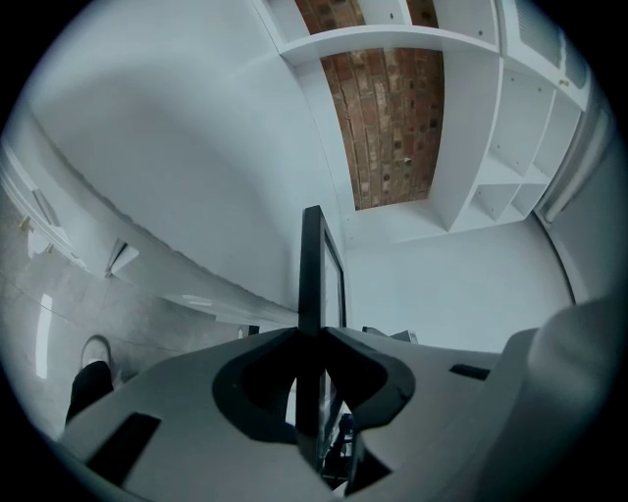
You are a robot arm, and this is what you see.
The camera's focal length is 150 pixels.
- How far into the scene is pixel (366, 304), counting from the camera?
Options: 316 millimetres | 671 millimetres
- 671 millimetres
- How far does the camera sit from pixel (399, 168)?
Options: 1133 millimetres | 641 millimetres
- 641 millimetres
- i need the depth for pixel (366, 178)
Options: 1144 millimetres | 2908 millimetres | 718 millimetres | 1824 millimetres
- 718 millimetres
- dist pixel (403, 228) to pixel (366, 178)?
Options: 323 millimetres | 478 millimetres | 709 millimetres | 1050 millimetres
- 323 millimetres
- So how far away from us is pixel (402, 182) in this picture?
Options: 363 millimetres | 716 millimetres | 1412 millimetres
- 716 millimetres
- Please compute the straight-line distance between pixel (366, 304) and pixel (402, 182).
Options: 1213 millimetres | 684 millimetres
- 684 millimetres
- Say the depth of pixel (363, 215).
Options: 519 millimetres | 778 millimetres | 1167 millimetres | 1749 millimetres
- 778 millimetres
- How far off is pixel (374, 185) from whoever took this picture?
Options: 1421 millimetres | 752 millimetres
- 752 millimetres
